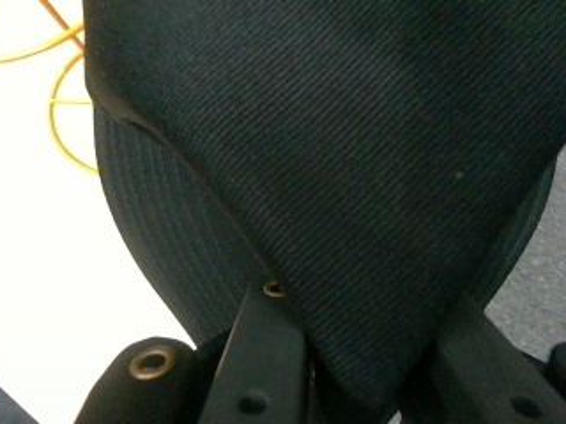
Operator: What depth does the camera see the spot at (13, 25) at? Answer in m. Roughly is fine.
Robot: 0.42 meters
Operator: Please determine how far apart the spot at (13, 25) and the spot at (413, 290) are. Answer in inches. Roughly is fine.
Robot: 20 inches
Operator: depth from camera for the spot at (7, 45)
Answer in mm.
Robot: 415 millimeters
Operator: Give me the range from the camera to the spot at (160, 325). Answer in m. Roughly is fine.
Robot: 0.35 meters
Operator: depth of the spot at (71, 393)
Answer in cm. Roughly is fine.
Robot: 34 centimeters
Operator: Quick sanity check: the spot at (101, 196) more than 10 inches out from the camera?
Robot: Yes
